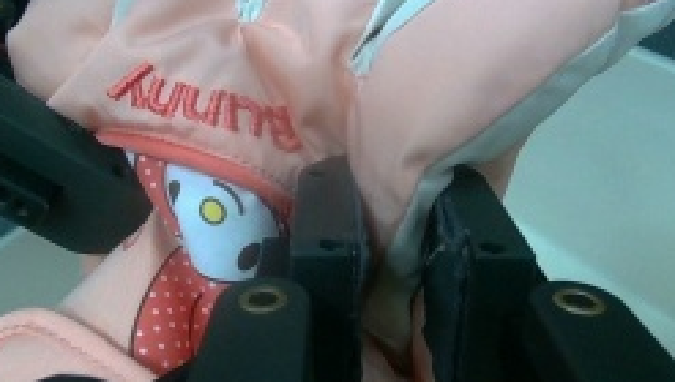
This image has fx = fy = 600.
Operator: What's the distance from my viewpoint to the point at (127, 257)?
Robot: 10.6 cm
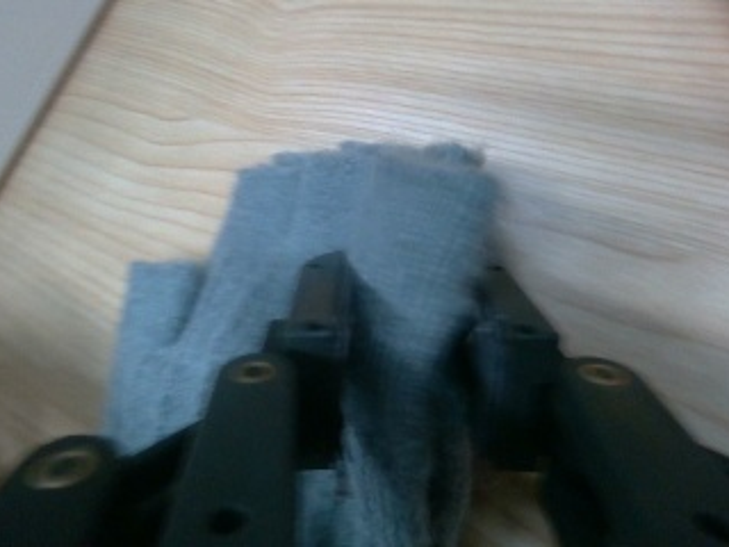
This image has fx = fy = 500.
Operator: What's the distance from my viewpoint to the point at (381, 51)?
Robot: 15.3 cm
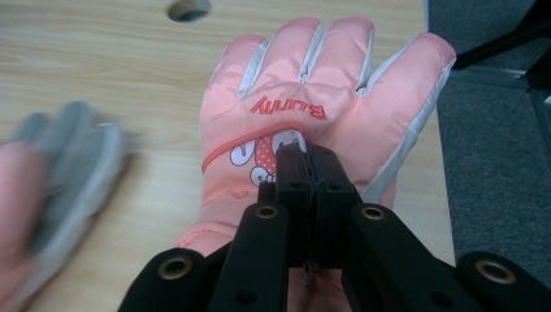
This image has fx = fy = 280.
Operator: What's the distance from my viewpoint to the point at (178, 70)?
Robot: 26.1 cm
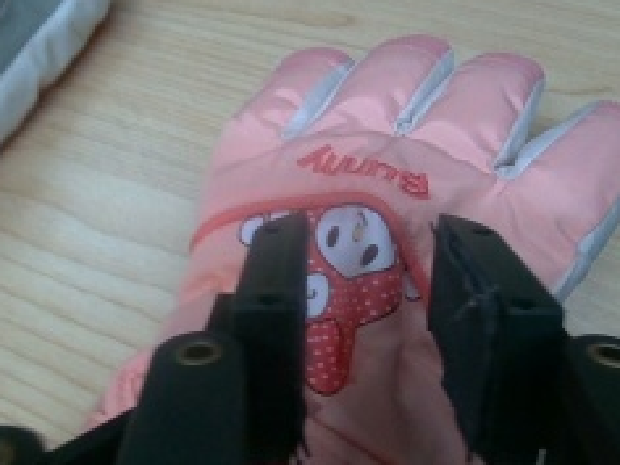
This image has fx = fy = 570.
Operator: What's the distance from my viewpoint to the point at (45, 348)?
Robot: 15.8 cm
